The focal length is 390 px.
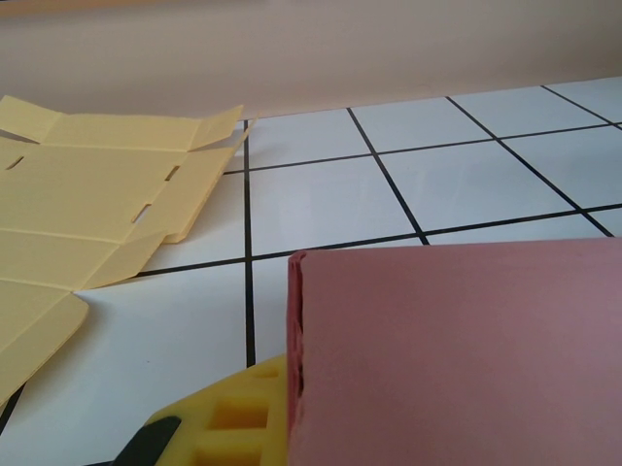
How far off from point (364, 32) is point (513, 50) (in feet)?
0.531

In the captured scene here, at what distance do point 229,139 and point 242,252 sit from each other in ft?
0.498

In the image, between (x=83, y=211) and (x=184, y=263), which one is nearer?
(x=184, y=263)

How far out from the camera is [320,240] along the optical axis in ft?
0.738

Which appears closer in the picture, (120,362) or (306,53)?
(120,362)

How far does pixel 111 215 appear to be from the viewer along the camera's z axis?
0.254 meters

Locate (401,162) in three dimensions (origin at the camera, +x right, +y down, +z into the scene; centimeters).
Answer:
(6.9, -5.4, 28.7)

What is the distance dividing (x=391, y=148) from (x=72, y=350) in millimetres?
250

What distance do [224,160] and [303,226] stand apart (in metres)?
0.084

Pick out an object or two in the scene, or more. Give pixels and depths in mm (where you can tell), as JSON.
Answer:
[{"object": "flat yellow cardboard blank", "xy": [87, 193], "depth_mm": 275}, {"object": "pink wall", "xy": [456, 360]}]

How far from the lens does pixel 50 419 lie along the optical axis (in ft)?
0.497

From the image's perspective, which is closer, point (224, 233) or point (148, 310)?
point (148, 310)

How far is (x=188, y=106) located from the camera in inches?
15.38

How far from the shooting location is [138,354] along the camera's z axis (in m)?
0.172

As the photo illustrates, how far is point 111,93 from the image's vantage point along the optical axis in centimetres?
37.4

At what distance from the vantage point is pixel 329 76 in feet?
1.281

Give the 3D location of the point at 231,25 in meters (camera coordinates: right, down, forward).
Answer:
(-0.071, -0.194, 0.353)

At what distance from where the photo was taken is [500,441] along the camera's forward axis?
4.2 centimetres
